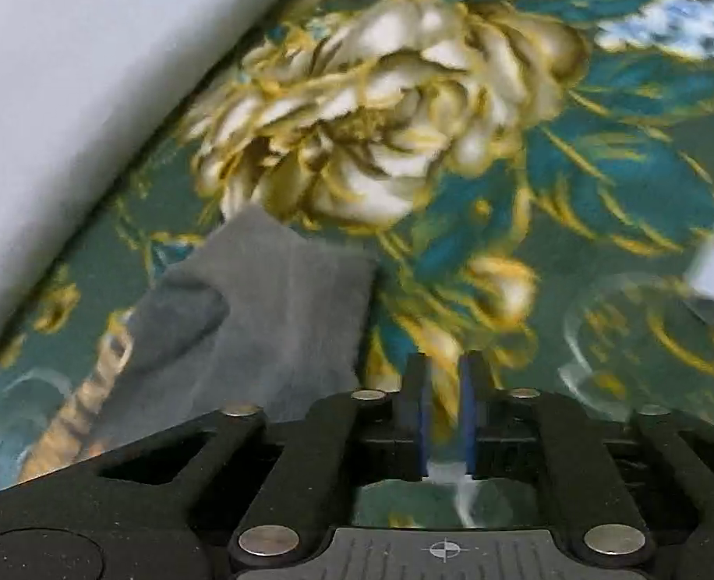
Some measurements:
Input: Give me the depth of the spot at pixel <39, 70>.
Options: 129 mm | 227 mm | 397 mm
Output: 397 mm
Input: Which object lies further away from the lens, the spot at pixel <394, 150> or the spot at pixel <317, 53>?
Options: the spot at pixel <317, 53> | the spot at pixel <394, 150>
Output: the spot at pixel <317, 53>
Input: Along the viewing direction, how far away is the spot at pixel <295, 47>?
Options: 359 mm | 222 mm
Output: 359 mm
